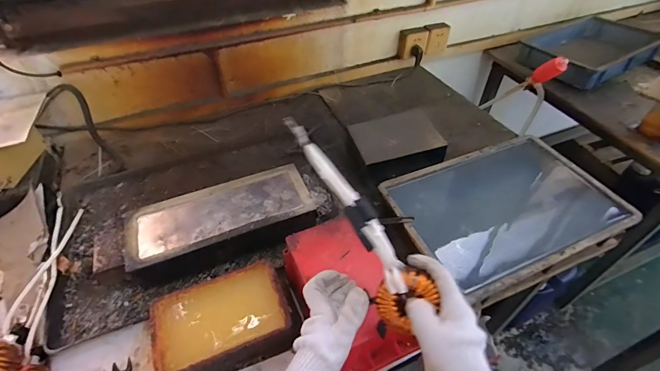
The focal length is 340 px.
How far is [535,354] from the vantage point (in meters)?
1.355

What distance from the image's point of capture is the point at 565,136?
2.117 meters

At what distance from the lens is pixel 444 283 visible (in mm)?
396

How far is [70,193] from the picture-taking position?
2.668ft

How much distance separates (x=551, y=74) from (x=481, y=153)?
53.2cm

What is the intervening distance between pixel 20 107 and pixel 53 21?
0.218 m

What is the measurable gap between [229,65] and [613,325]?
1.794m

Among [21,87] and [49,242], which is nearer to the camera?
[49,242]

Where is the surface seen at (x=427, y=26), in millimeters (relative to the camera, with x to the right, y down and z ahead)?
(330, -539, 1164)

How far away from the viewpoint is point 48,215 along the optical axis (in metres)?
0.726

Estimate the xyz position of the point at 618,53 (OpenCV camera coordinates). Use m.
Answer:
(1.064, -0.486, 1.270)

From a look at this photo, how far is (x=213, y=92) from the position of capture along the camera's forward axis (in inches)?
40.98

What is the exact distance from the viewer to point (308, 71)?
43.51 inches

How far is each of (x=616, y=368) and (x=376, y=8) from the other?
54.15 inches

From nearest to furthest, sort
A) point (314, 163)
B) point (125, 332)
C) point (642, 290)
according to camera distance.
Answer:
point (314, 163) < point (125, 332) < point (642, 290)

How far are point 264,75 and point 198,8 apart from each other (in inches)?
9.96

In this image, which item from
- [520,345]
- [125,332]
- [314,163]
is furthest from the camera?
[520,345]

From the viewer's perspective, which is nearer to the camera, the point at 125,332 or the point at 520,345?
the point at 125,332

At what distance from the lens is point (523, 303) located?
3.340 ft

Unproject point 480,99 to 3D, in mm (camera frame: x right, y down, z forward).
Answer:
(665, -381, 1518)

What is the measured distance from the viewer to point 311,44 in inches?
41.66

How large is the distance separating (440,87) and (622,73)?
2.179 ft

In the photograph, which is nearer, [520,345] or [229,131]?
[229,131]
